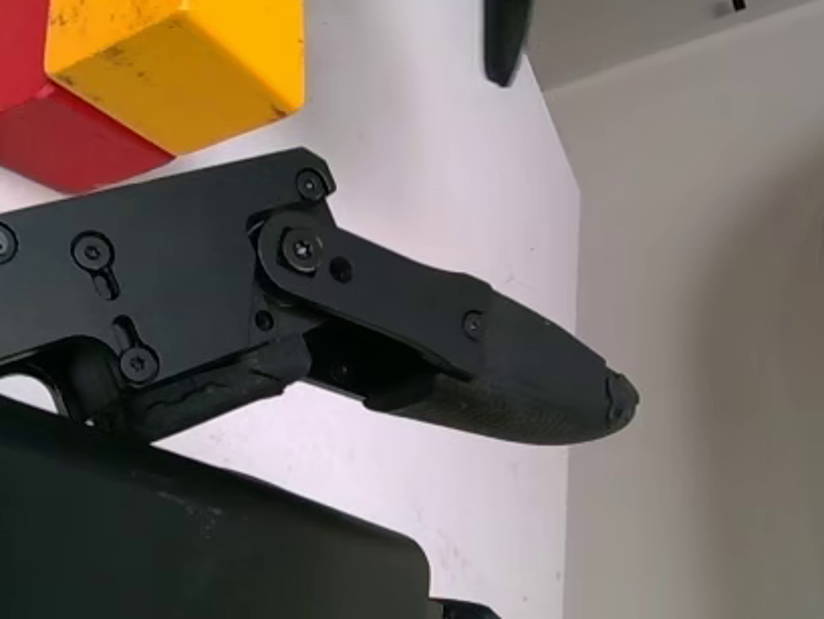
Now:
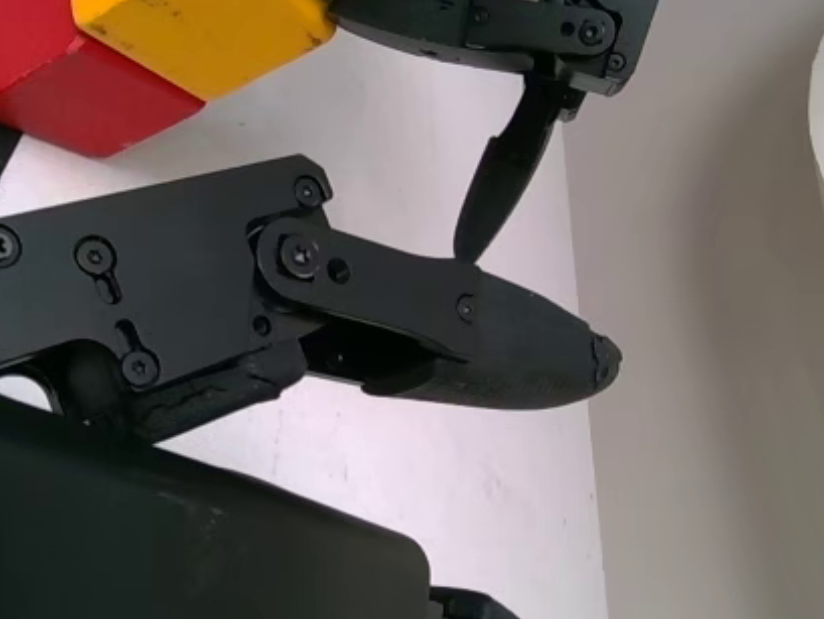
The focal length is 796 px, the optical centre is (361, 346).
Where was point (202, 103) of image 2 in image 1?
[171, 157]
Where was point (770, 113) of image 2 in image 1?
[791, 215]
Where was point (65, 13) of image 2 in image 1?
[38, 60]
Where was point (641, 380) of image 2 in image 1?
[631, 464]
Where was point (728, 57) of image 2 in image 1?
[756, 154]
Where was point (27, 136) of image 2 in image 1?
[0, 167]
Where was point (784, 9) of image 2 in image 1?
[817, 114]
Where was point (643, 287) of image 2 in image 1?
[645, 371]
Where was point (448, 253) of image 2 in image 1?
hidden
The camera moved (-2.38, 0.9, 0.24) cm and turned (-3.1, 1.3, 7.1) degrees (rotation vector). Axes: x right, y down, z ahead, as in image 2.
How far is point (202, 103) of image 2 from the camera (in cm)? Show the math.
In image 1: (171, 157)
Lens distortion: small
Without the rotation = (171, 157) rotated by (3.1, -1.3, -7.1) degrees = (124, 136)
Disparity in x = 124 − 202 = -78 px
Pixels from centre = 124 − 361 = -237 px
Depth = (focal length × move right − pixels from centre × move ahead) / disparity = (796 × (-2.38) − (-237) × 0.24) / (-78) = (-1894.48 − (-56.88)) / (-78) = -1837.6 / (-78) = 23.6 cm
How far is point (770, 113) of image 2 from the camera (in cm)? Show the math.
In image 1: (791, 215)
Lens distortion: small
Without the rotation = (791, 215) rotated by (3.1, -1.3, -7.1) degrees = (751, 121)
Disparity in x = 751 − 770 = -19 px
Pixels from centre = 751 − 361 = 390 px
Depth = (focal length × move right − pixels from centre × move ahead) / disparity = (796 × (-2.38) − 390 × 0.24) / (-19) = (-1894.48 − 93.6) / (-19) = -1988.08 / (-19) = 104.6 cm
